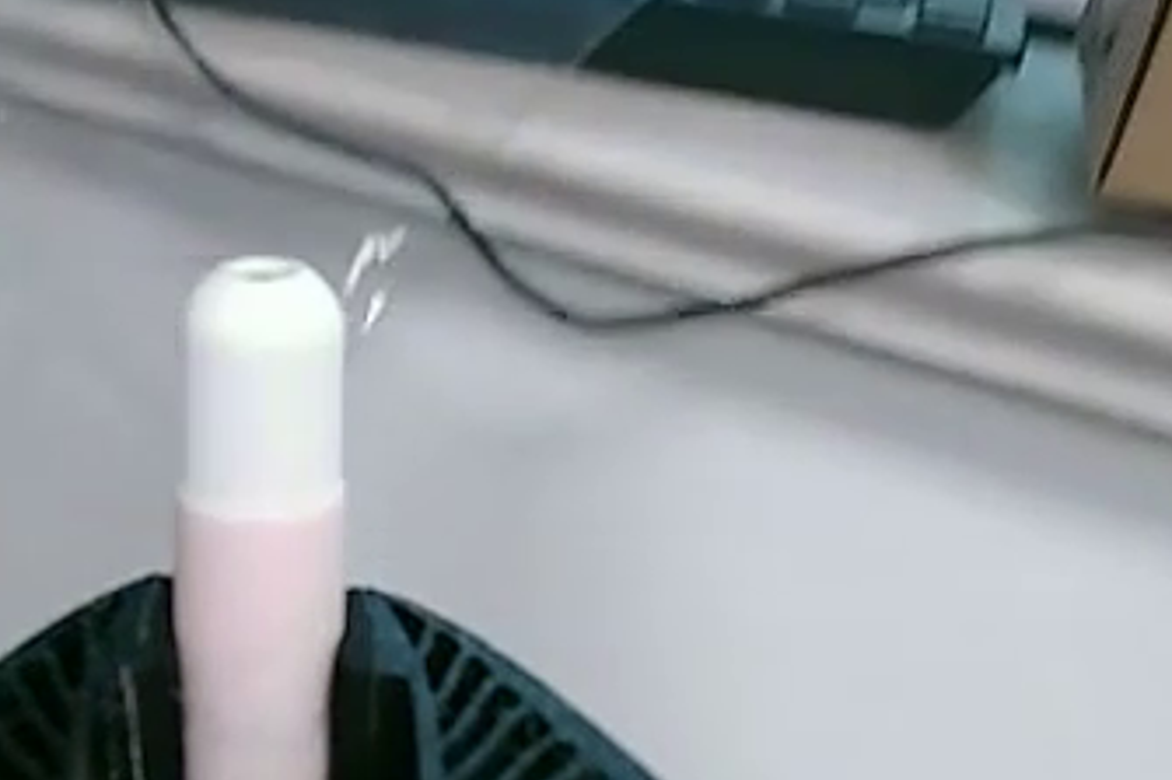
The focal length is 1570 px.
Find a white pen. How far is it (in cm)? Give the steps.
Pixel: (260, 491)
Opposite edges: (183, 732), (327, 732)
Apparent size = 327 - 183 = 144 px
Actual size ≈ 1.2 cm
Distance from the camera = focal length × actual size / apparent size = 1570 × 1.2 / 144 = 13.1 cm
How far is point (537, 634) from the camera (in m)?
0.419
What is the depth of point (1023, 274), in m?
0.287
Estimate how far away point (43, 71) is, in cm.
40.1
